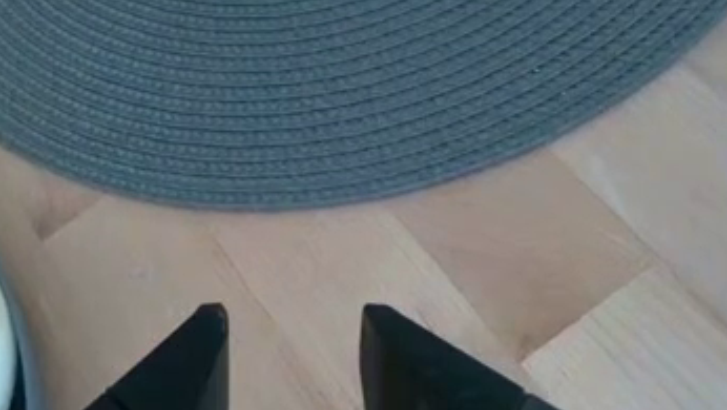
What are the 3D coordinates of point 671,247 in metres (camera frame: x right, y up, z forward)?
(0.078, -0.011, 0.190)

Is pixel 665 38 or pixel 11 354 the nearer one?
pixel 11 354

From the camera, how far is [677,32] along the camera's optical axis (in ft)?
0.690

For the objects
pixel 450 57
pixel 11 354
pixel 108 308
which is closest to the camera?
pixel 11 354

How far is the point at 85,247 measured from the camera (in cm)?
20.0

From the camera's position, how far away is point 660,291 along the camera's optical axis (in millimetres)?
186

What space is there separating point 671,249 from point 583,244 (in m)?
0.021

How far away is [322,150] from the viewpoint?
205 mm

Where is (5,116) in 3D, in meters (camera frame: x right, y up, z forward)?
(-0.122, 0.031, 0.218)

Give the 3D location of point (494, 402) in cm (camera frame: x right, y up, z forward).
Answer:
(1.3, -2.0, 7.3)

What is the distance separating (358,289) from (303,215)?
0.027 metres

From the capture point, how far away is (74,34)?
0.748ft

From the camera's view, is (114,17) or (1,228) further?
(114,17)

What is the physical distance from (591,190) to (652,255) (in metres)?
0.022

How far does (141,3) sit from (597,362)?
7.12 inches

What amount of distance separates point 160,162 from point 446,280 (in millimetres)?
93

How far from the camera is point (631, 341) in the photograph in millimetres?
183

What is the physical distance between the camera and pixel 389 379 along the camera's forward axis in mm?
95

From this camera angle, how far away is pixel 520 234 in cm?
19.3

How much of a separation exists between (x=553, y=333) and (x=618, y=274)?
0.91 inches

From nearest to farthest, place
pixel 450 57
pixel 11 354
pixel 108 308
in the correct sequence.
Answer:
1. pixel 11 354
2. pixel 108 308
3. pixel 450 57

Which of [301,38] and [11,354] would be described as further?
[301,38]

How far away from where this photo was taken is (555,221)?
0.637 ft
